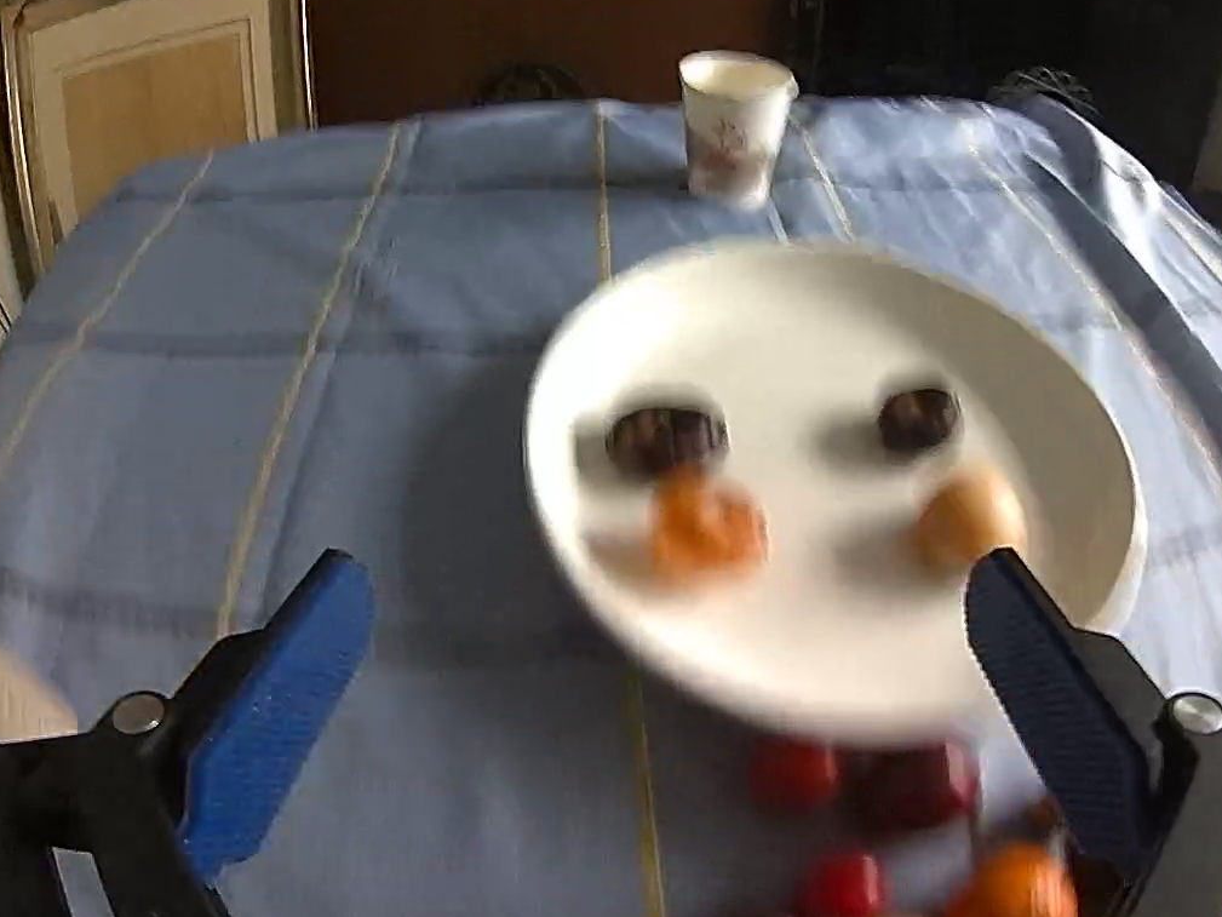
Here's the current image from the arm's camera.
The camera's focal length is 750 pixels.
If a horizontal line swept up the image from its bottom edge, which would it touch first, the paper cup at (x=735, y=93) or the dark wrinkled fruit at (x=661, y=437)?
the dark wrinkled fruit
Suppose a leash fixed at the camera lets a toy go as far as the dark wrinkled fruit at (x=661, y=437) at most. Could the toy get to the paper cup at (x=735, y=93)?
no
